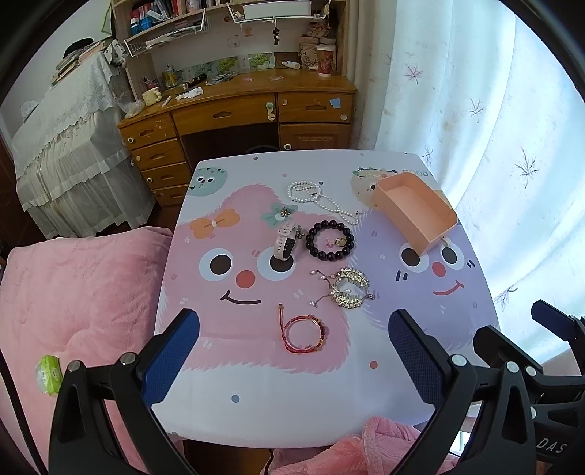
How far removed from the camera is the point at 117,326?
46.1cm

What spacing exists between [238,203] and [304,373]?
365mm

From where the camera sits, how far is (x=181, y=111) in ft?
2.612

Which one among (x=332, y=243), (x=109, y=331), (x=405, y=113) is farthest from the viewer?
(x=405, y=113)

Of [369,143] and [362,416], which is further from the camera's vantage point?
[369,143]

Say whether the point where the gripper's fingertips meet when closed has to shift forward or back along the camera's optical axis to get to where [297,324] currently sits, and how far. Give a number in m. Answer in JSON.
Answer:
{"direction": "forward", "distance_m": 0.206}

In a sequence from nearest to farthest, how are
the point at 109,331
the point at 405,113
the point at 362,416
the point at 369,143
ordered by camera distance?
1. the point at 362,416
2. the point at 109,331
3. the point at 405,113
4. the point at 369,143

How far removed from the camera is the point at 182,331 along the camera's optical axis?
0.292ft

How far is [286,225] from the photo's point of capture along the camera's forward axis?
43.8 centimetres

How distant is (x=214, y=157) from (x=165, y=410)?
4.447 ft

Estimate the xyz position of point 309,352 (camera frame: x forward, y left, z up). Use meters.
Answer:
(0.311, -0.027, -0.156)

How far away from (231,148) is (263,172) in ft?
2.974

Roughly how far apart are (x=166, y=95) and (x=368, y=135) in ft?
3.543

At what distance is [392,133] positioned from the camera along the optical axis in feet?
1.969

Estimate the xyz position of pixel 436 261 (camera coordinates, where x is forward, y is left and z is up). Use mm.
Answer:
(382, -290, -26)

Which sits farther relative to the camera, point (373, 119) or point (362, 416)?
point (373, 119)

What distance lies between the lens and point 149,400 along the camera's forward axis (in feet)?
0.180

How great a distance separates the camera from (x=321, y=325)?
0.330m

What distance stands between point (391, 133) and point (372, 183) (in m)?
0.262

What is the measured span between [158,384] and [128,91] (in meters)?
1.490

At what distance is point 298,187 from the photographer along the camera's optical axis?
498mm

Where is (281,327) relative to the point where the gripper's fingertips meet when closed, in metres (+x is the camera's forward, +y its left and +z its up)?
(0.202, 0.015, -0.088)

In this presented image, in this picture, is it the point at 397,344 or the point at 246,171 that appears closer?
the point at 397,344

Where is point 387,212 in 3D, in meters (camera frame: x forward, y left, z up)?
(0.438, -0.202, 0.074)

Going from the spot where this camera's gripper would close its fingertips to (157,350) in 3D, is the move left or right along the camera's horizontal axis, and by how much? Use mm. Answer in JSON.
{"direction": "left", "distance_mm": 52}

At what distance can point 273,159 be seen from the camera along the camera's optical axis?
565 millimetres

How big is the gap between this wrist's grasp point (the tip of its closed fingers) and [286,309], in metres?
0.228
